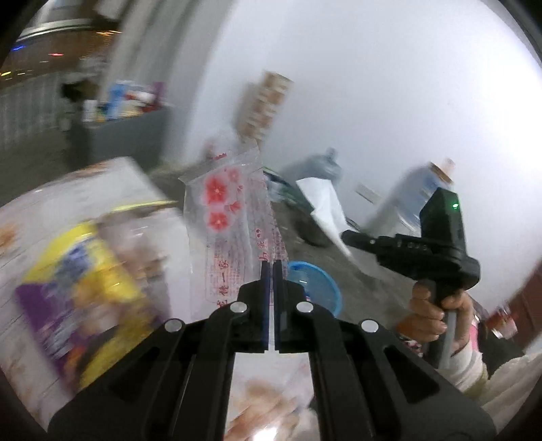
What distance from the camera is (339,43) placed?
3.444 feet

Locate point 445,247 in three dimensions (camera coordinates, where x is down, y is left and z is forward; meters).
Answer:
(0.033, -0.183, 0.161)

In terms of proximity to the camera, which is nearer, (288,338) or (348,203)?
(288,338)

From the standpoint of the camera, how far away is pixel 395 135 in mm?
1214

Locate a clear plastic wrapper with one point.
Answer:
[233,206]

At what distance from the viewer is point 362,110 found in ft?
4.042

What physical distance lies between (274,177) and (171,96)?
980mm

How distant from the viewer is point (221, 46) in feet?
2.918

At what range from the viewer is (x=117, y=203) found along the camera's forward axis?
0.293 m

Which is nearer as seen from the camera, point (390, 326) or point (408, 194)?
point (390, 326)

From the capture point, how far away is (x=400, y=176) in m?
1.333

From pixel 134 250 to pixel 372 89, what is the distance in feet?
5.132

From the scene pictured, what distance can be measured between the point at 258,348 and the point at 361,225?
5.670ft

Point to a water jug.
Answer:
(327, 163)

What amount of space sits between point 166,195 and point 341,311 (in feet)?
3.673

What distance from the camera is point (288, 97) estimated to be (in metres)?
1.376

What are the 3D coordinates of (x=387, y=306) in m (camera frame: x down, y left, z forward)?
(0.551, -0.708, 1.046)

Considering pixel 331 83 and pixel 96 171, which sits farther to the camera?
pixel 331 83

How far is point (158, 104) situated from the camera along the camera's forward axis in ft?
3.102
